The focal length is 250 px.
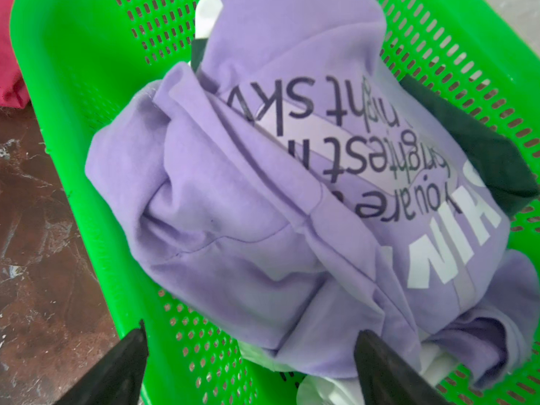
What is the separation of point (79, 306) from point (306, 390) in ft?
0.61

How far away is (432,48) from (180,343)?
0.799 feet

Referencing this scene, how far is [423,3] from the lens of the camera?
7.07 inches

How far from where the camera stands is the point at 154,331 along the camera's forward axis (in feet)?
0.36

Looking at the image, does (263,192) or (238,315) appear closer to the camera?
(263,192)

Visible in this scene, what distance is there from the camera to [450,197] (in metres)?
0.15

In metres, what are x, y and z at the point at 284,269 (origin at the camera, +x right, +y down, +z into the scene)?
(0.006, 0.028, 0.114)

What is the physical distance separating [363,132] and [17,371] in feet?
0.94

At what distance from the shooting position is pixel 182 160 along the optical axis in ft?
0.31

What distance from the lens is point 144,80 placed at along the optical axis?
0.23m

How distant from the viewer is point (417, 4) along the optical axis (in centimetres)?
18.3

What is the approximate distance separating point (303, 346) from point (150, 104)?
14.0cm

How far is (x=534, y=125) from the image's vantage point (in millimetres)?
165

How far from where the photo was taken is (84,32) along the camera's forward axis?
168mm

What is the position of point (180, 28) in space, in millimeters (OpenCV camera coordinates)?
(-84, -151, 221)

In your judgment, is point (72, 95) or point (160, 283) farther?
point (72, 95)

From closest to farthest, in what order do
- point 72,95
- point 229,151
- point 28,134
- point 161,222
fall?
point 229,151, point 161,222, point 72,95, point 28,134

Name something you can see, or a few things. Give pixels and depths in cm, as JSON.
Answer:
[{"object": "green garment", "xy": [469, 145], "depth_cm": 18.5}, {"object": "purple tee", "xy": [248, 205], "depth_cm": 9.6}]
